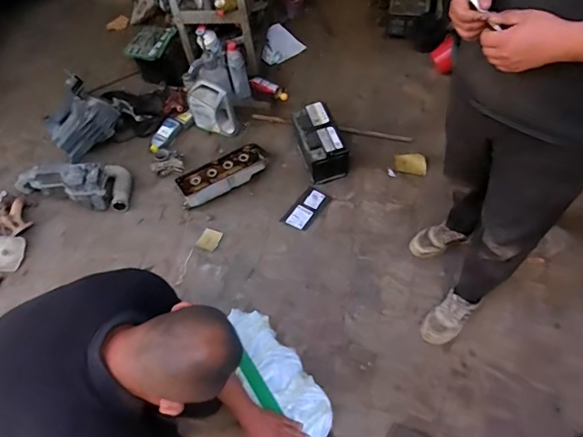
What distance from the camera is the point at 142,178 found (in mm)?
1922

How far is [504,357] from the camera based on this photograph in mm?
1357

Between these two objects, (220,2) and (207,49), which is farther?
(207,49)

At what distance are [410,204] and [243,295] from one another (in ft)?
2.491

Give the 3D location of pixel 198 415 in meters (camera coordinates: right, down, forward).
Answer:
(-0.292, 0.622, 1.358)

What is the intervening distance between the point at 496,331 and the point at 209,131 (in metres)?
1.477

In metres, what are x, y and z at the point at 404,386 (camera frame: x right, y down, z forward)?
(0.362, 0.536, 1.377)

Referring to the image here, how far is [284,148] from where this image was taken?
6.583 ft

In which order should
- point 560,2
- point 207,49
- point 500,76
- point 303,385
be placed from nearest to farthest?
point 560,2
point 500,76
point 303,385
point 207,49

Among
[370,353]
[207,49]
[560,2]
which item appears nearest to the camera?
[560,2]

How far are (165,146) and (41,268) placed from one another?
0.732 m

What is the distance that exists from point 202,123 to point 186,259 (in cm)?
70.5

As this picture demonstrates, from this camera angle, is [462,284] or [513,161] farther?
[462,284]

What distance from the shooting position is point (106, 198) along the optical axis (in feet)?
6.015

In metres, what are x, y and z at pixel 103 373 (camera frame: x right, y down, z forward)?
(-0.345, 0.284, 0.791)

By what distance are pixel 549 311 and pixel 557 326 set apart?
0.177 feet

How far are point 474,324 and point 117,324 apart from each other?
3.707ft

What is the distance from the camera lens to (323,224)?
5.691 ft

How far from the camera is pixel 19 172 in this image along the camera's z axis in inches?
77.96

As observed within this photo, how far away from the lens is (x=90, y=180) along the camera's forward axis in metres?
1.806

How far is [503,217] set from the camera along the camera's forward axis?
1091mm

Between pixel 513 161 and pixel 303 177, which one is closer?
pixel 513 161

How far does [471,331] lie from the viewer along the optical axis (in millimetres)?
1425
